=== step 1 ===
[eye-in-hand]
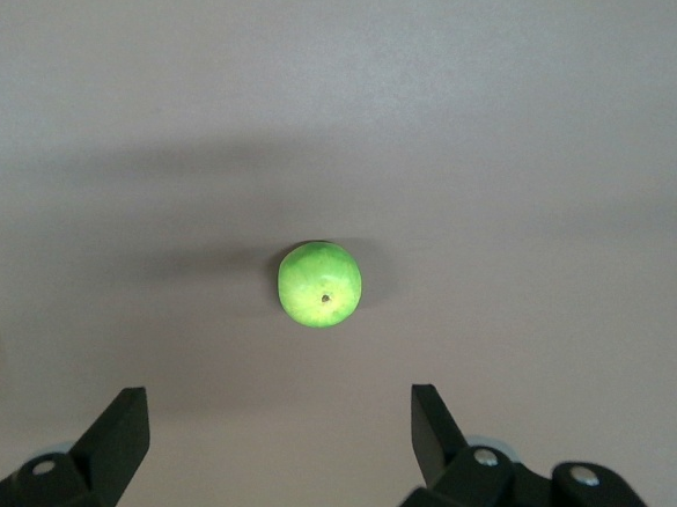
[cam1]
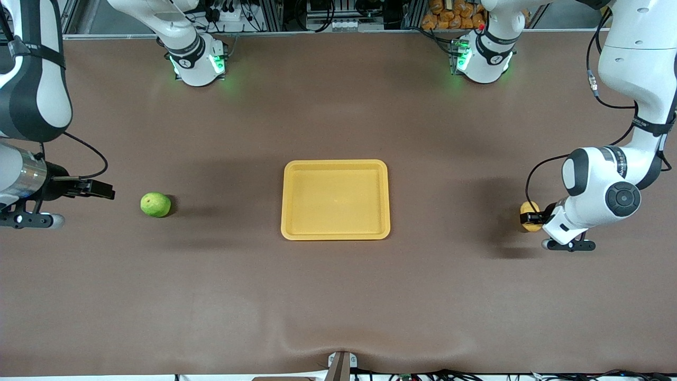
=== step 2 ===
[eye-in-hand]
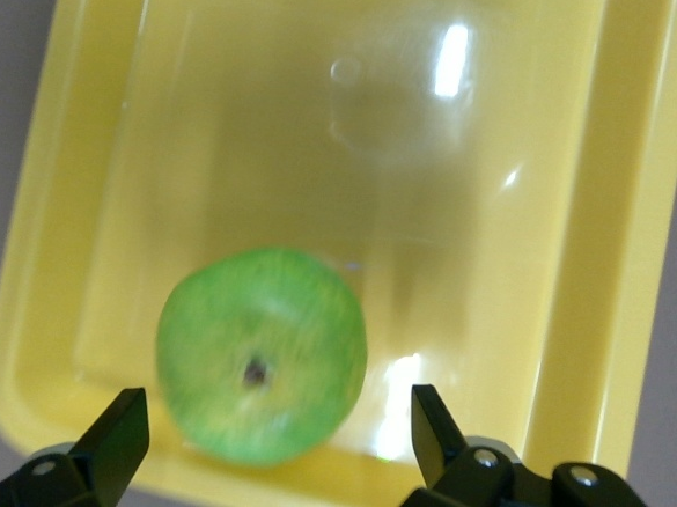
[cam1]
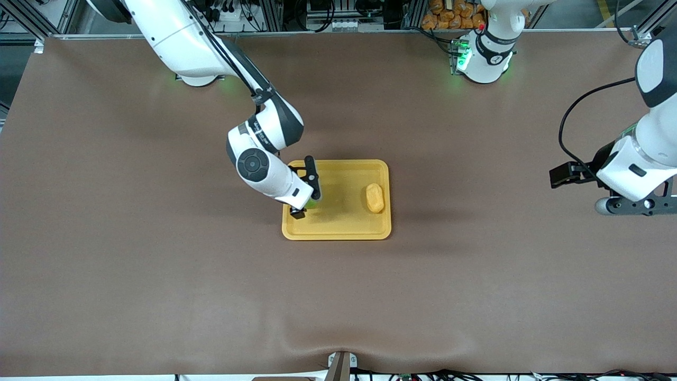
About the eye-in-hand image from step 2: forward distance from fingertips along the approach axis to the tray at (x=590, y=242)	1 in
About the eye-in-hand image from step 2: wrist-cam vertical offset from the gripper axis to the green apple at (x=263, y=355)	1 in up
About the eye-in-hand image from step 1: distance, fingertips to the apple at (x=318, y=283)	9 in
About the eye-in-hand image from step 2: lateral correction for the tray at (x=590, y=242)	right
